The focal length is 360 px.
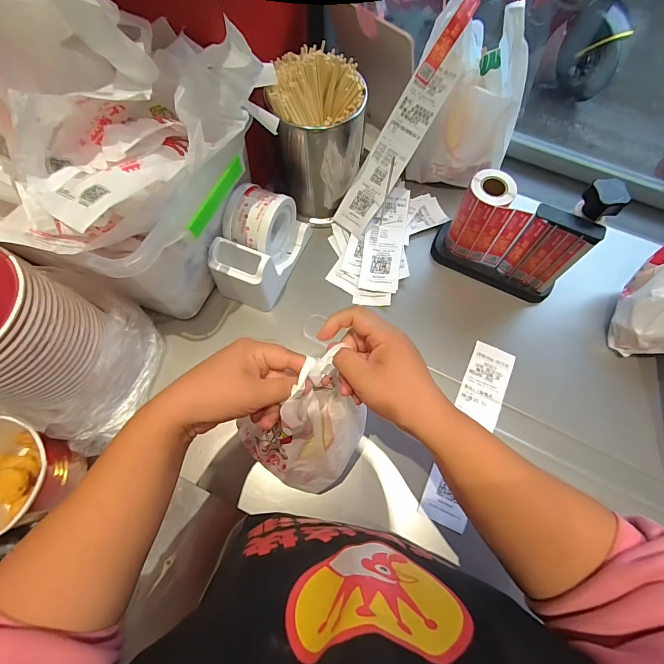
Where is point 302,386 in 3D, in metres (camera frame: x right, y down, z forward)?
(-0.024, 0.045, 0.299)

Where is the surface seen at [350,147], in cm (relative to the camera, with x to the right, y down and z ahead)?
(2.5, -24.8, 48.2)

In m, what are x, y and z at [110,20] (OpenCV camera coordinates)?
(-0.173, -0.244, 0.286)

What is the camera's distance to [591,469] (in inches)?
17.39

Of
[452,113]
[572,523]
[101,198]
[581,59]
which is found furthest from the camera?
[581,59]

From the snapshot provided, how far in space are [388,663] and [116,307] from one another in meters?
0.430

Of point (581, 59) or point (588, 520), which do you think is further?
point (581, 59)

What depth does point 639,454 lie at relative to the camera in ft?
1.484

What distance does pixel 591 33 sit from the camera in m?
1.908

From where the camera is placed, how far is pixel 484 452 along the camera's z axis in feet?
0.873

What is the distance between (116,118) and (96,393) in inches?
11.45

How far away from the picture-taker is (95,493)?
0.244m

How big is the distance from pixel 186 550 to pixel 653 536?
0.490 meters

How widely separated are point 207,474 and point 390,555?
0.870 ft

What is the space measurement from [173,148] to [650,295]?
1.925 ft

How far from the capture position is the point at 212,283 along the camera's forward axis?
0.496 m

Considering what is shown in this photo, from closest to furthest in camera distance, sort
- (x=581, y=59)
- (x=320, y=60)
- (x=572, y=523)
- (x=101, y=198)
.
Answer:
(x=572, y=523) < (x=101, y=198) < (x=320, y=60) < (x=581, y=59)

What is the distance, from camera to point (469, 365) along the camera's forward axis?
48.0 centimetres

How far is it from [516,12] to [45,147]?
0.518m

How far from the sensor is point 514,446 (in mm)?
450

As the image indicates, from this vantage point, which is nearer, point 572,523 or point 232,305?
point 572,523

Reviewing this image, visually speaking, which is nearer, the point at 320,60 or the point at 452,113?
the point at 320,60

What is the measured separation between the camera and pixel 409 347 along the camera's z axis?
0.294 metres
